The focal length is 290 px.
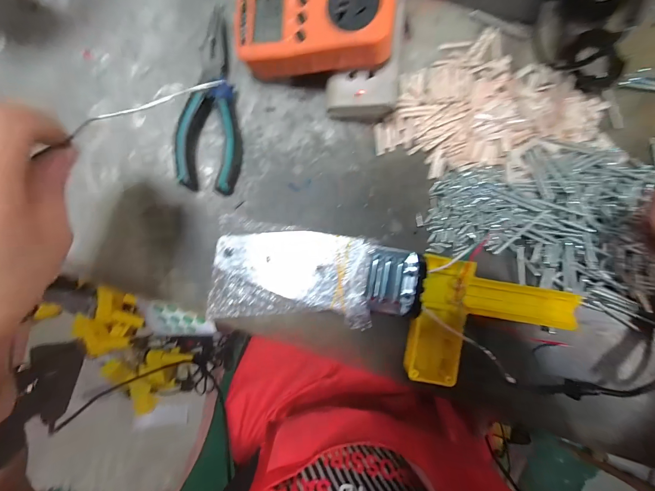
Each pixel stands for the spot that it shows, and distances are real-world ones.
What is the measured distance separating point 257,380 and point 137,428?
895mm

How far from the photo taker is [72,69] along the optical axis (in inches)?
10.33

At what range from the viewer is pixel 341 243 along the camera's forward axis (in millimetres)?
269

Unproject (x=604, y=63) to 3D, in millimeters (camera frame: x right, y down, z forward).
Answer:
(277, -182, 295)

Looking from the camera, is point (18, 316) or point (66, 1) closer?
point (18, 316)

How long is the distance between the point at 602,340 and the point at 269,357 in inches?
15.88

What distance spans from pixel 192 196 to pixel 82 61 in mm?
150

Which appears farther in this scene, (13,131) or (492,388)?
(492,388)

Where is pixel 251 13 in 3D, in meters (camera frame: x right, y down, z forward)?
(-0.062, -0.190, 0.241)

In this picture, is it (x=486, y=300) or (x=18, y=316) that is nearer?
(x=18, y=316)

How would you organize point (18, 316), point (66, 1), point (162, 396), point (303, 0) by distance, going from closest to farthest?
point (18, 316), point (303, 0), point (66, 1), point (162, 396)

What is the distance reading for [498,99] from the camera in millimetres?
288

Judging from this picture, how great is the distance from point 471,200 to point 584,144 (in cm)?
12.6

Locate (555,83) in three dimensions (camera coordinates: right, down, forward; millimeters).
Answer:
(225, -160, 291)

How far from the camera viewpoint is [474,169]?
292 millimetres

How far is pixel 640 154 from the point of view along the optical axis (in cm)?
31.1

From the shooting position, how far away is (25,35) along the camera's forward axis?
0.849ft

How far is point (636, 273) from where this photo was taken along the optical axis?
0.966 ft

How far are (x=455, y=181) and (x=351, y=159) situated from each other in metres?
0.106

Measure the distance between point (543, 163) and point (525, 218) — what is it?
56 millimetres

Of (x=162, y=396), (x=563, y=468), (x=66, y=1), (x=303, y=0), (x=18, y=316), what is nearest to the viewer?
(x=18, y=316)

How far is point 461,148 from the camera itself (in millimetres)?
290

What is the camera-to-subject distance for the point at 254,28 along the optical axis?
241mm
